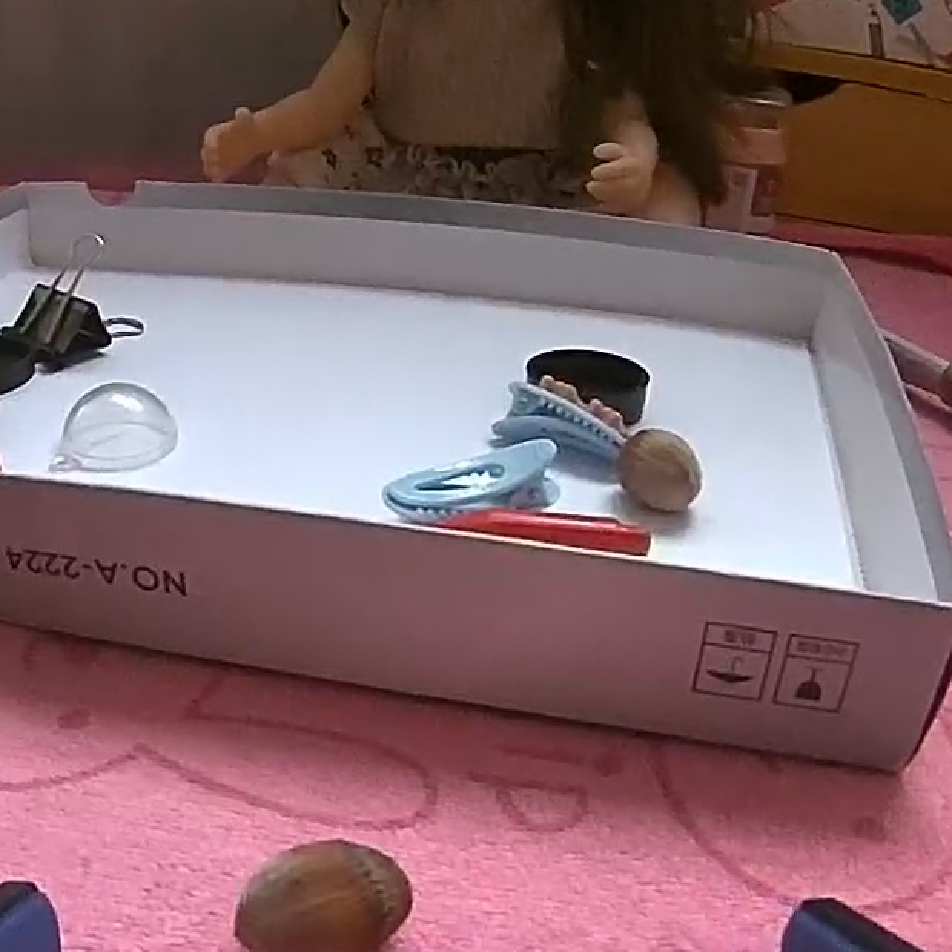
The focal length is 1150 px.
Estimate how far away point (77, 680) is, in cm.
20.4
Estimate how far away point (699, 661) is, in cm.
18.6
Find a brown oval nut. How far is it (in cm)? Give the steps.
Pixel: (320, 905)
Opposite edges: (237, 907), (410, 907)
Size in the image = 410 - 237 = 173 px
Physical size ≈ 2.3 cm
Depth = focal length × physical size / size in the image = 1150 × 2.3 / 173 = 15.3 cm
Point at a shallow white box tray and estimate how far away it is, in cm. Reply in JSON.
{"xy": [329, 344], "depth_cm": 34.2}
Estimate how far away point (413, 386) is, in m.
0.316
